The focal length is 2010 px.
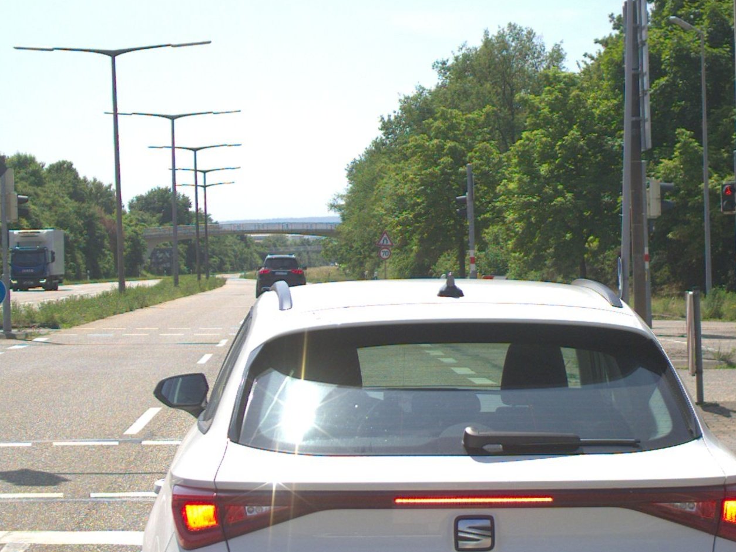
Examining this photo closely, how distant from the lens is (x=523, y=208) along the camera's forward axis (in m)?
72.8

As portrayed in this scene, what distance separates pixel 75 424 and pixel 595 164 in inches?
1902

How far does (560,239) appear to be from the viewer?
210 ft

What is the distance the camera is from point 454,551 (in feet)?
15.8

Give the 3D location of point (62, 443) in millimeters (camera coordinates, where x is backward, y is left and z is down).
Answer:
(-16545, 2518, 1372)

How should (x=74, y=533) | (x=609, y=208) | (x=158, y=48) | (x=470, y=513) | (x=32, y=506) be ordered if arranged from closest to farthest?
(x=470, y=513)
(x=74, y=533)
(x=32, y=506)
(x=609, y=208)
(x=158, y=48)

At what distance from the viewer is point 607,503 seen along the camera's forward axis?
186 inches

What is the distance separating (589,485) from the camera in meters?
4.84

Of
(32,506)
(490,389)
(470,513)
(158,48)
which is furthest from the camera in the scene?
(158,48)

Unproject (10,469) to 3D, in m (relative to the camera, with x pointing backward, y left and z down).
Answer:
(-14.46, 2.58, 1.38)

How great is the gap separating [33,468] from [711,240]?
4742 cm

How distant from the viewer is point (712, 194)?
59.8m

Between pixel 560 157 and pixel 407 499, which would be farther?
pixel 560 157

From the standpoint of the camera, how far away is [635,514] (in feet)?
15.8

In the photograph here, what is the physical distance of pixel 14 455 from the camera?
1562 centimetres

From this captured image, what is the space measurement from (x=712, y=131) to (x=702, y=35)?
3145mm

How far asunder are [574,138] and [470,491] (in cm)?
6136

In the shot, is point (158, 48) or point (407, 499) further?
point (158, 48)

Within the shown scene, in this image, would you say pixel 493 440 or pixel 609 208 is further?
pixel 609 208

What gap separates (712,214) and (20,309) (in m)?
23.0

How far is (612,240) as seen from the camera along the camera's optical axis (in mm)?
67598

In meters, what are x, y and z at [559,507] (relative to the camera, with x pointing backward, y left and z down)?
(-4.79, -0.46, 0.55)

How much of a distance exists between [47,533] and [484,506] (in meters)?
6.77
